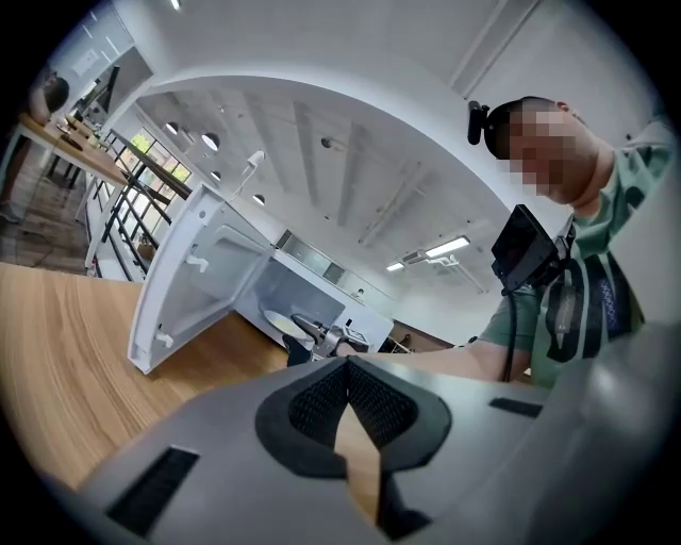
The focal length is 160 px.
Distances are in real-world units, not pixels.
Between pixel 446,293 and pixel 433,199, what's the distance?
2.80 meters
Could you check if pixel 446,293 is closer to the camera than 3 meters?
no
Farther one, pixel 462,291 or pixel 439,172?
pixel 462,291
